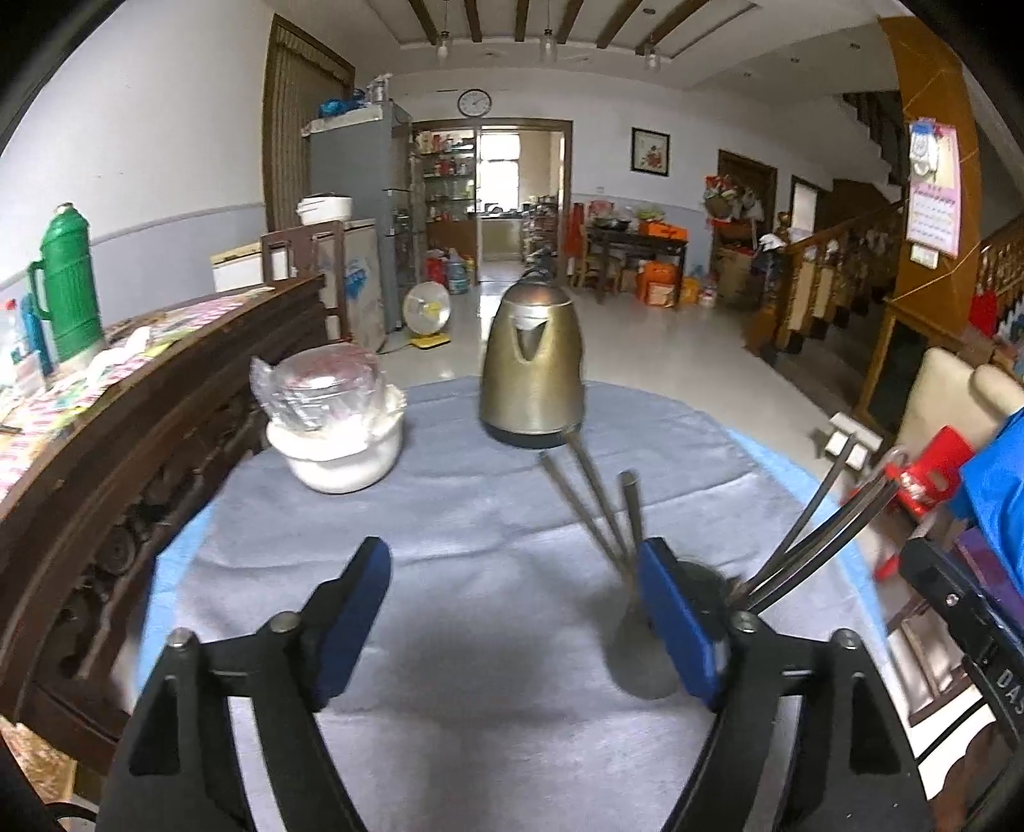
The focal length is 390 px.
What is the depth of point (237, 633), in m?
0.275
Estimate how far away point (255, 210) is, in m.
1.632
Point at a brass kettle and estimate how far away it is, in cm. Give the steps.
Pixel: (531, 385)
Opposite edges: (531, 280), (531, 447)
Size in pixels = 447 - 280 = 167 px
True size ≈ 22.3 cm
Depth = focal length · true size / size in pixels = 390 · 22.3 / 167 = 52.1 cm
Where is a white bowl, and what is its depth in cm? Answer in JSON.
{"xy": [311, 454], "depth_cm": 39.5}
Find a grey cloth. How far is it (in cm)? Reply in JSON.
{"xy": [481, 712], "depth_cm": 25.0}
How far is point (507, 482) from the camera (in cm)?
48.4
